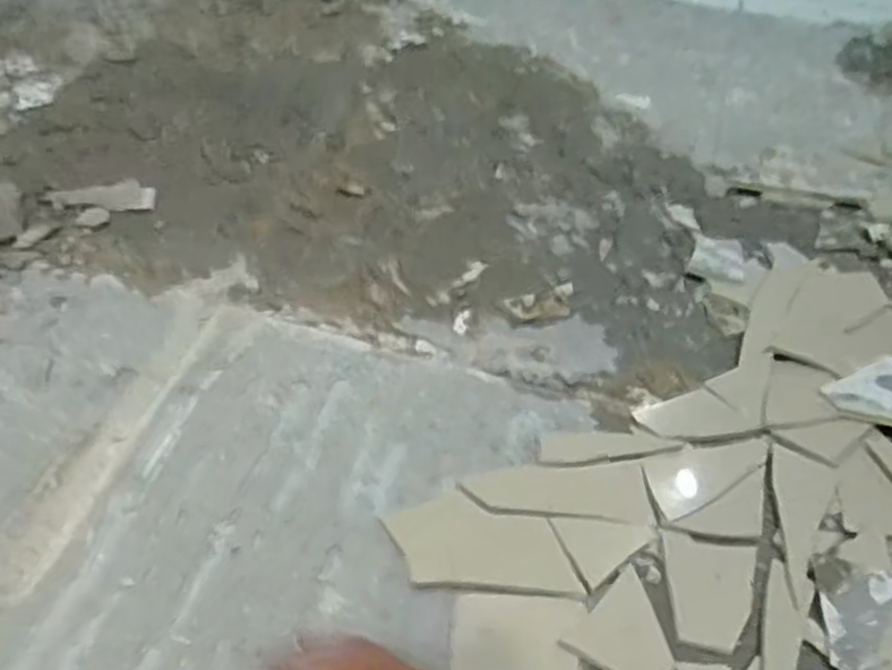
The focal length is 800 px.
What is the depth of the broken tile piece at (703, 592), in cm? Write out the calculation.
Endpoints: (710, 543), (710, 650)
True span ≈ 9.8 cm
Span in the image = 650 − 543 = 107 px
Depth = focal length × true span ÷ span in the image = 800 × 9.8 ÷ 107 = 73.3 cm
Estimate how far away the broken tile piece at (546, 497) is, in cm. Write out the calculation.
Endpoints: (463, 490), (646, 490)
True span ≈ 17.8 cm
Span in the image = 646 − 463 = 183 px
Depth = focal length × true span ÷ span in the image = 800 × 17.8 ÷ 183 = 77.8 cm
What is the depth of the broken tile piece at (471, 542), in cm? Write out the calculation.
Endpoints: (381, 519), (585, 594)
True span ≈ 20.4 cm
Span in the image = √((585 − 381)² + (594 − 519)²) = 217 px
Depth = focal length × true span ÷ span in the image = 800 × 20.4 ÷ 217 = 75.2 cm
